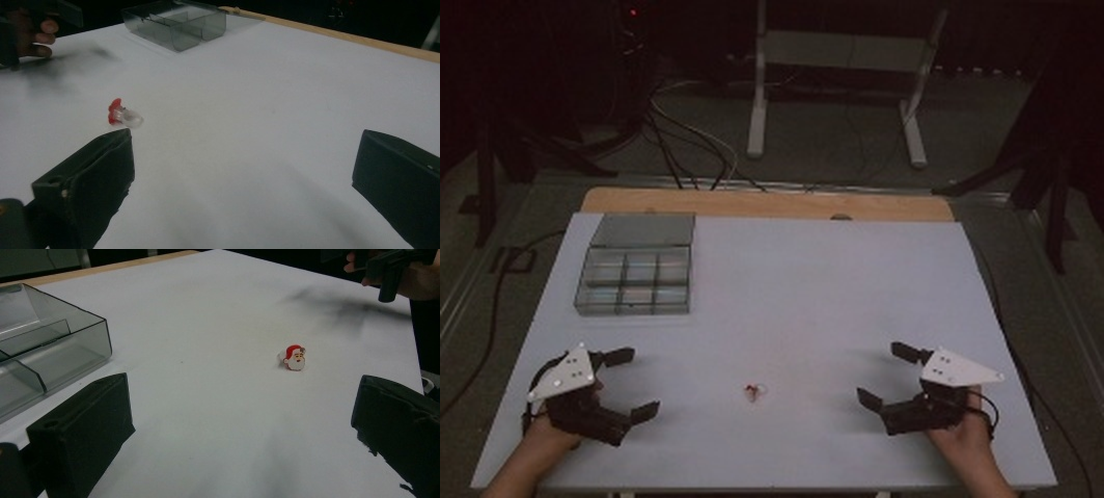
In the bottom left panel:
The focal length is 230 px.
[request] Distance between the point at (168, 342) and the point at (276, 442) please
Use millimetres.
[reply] about 159 millimetres
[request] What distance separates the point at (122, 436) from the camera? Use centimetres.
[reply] about 8.2 centimetres
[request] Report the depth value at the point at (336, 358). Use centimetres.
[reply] about 26.3 centimetres
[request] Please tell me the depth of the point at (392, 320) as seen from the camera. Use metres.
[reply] about 0.371 metres
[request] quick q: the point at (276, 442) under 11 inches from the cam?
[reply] yes
